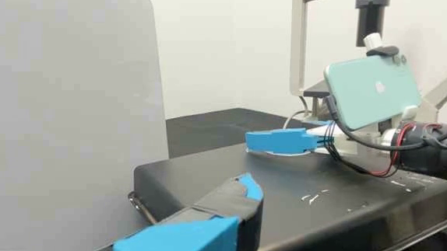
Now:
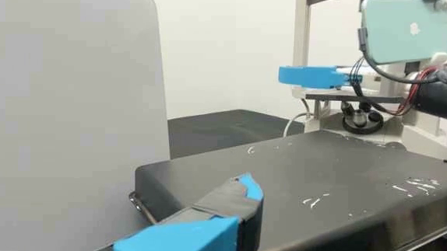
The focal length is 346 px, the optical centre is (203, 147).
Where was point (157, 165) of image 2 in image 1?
[156, 165]
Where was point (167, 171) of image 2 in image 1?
[166, 170]
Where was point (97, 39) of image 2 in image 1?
[94, 39]
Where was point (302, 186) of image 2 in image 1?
[301, 182]
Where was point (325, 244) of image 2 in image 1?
[324, 239]
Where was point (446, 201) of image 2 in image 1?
[445, 195]
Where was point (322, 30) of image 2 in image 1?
[319, 28]
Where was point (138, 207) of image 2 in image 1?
[137, 207]
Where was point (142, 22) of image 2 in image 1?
[138, 21]
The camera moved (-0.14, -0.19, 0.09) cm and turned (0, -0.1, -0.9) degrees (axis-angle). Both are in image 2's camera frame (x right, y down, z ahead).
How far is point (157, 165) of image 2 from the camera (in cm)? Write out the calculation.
Match in image 1: (156, 165)
Lens distortion: small
With the camera's turn undone = (156, 165) rotated by (0, 0.1, 0.9) degrees = (156, 164)
Shift in x = 156 - 157 = -1 px, too small to triangulate
Depth by eye ~ 50.8 cm
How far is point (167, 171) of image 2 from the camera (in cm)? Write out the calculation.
Match in image 1: (166, 170)
Lens distortion: small
With the camera's turn undone = (166, 170) rotated by (0, 0.1, 0.9) degrees = (166, 169)
Shift in y = 169 - 171 = -2 px, too small to triangulate
Depth by eye ~ 48.9 cm
